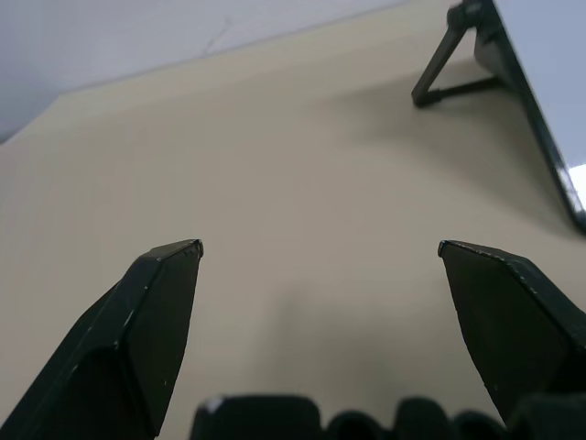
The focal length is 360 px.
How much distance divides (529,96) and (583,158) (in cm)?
3.7

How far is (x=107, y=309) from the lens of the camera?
6.3 cm

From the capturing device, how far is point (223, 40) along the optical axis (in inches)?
21.88

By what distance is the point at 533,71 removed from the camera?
17.1 cm

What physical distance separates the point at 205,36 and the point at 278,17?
0.118m

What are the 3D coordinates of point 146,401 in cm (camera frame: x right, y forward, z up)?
(-2.6, 6.5, -3.2)

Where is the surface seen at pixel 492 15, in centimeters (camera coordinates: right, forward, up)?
(10.0, 17.9, 10.4)

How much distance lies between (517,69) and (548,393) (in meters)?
0.166

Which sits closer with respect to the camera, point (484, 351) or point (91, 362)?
point (91, 362)

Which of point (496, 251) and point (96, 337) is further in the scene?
point (496, 251)

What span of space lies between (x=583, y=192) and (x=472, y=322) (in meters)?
0.116

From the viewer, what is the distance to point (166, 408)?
73mm

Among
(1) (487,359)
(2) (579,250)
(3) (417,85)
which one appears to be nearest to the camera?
(1) (487,359)

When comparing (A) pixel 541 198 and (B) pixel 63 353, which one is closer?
(B) pixel 63 353

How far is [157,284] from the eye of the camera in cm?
6.9

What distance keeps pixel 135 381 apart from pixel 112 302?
0.57 inches

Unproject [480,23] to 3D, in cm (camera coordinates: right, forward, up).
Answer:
(9.9, 18.7, 10.4)

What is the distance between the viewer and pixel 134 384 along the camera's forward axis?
6.2cm

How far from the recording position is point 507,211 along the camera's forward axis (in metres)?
0.180

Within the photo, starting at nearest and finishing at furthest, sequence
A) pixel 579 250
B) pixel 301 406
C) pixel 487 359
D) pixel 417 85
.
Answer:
1. pixel 301 406
2. pixel 487 359
3. pixel 579 250
4. pixel 417 85

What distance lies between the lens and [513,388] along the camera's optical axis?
0.071 metres

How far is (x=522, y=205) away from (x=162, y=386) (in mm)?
184

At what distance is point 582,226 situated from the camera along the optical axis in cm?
15.5
